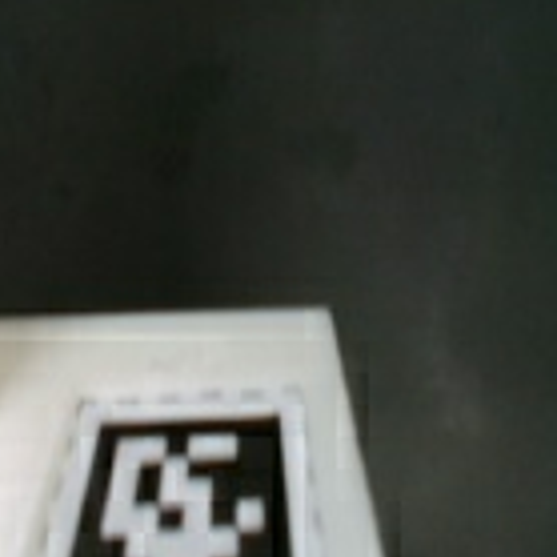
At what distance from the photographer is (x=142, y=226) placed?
0.134m

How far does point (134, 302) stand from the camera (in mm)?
137

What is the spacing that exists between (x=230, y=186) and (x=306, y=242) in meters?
0.018

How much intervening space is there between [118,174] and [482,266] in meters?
0.080

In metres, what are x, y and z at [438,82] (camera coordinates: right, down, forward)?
(0.033, -0.023, 0.132)

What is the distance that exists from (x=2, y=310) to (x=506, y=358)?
0.113 metres

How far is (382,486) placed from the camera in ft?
0.498

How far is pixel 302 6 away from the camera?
0.127m

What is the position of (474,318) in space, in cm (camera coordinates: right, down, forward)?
(4.4, 0.5, 14.4)

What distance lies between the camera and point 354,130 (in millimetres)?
133

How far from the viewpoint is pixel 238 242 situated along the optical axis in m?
0.136

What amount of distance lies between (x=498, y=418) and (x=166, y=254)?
0.261 feet

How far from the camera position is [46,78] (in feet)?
0.413

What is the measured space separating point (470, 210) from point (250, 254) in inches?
1.88

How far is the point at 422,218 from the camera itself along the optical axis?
0.453 feet

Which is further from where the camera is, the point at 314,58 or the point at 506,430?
the point at 506,430

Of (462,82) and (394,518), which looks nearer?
(462,82)

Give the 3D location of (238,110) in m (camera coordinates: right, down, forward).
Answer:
(-0.008, -0.020, 0.130)

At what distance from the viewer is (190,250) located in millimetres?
136
